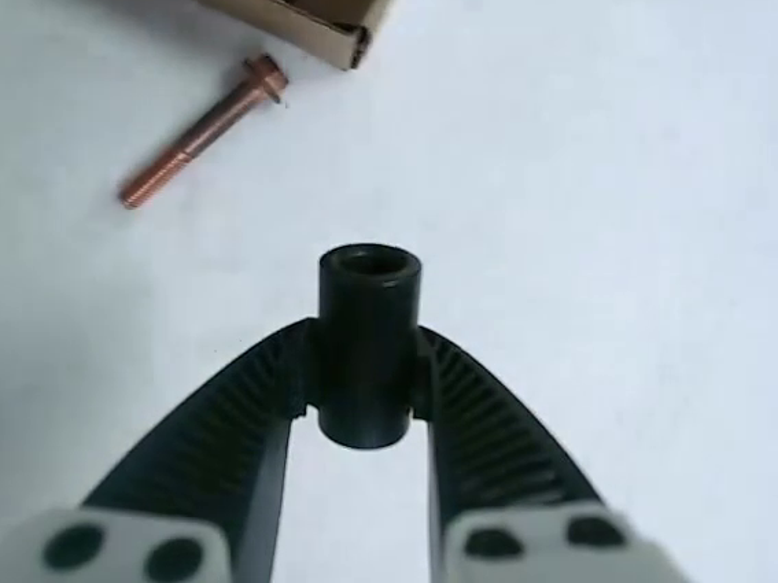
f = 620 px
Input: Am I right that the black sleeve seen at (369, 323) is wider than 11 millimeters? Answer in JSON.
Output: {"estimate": true}
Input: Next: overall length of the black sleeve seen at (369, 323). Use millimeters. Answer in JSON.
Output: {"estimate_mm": 43}
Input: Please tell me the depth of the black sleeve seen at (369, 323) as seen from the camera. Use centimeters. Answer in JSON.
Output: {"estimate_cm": 11.8}
